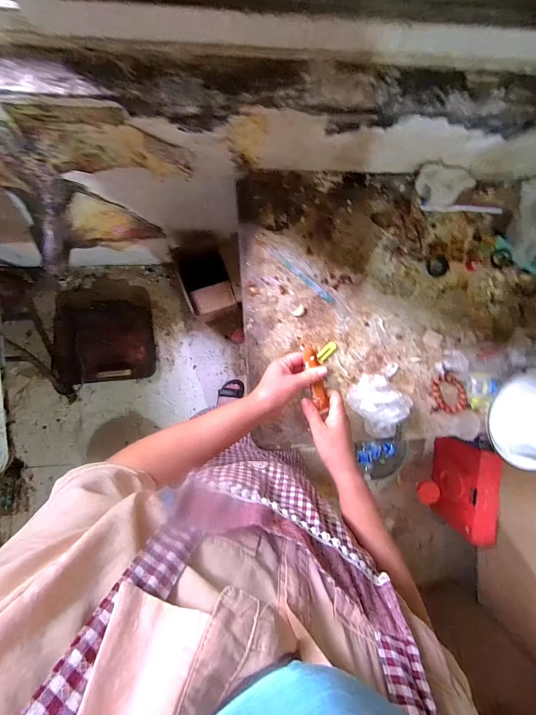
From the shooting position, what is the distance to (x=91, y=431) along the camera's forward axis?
1.329 meters

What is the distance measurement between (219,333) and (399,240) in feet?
2.843

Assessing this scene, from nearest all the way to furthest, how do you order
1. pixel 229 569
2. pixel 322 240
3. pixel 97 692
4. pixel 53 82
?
pixel 97 692, pixel 229 569, pixel 53 82, pixel 322 240

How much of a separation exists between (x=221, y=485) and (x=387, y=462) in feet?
4.326

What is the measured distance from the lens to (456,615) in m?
1.503

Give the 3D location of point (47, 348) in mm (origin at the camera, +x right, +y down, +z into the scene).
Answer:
(-948, -40, 1332)

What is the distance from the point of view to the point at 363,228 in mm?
634

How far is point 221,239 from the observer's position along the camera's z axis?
0.993 metres

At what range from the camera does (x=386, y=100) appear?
447mm

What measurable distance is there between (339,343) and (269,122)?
1.307 ft

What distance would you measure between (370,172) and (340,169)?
0.068 meters

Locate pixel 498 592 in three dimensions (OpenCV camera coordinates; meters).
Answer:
(0.956, 0.973, 1.282)

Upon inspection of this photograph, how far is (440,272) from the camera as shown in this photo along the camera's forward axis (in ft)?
2.133

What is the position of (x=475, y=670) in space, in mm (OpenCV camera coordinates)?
(893, 1345, 1331)

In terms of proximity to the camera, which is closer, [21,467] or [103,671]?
[103,671]

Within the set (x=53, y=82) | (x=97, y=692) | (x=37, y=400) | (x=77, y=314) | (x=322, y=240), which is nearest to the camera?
(x=97, y=692)

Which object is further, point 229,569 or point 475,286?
point 475,286

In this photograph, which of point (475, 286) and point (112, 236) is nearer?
point (475, 286)

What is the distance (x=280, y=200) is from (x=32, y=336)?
124.8cm

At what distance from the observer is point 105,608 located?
173 mm

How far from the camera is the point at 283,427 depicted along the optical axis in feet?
2.088

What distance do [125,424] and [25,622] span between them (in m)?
1.293

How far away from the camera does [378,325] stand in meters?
0.648
